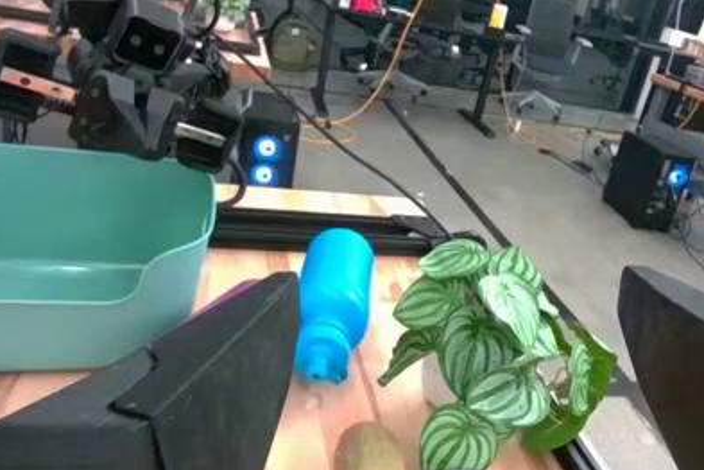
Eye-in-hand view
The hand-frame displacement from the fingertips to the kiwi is 4.4 cm left, 23.6 cm down and 20.7 cm forward.
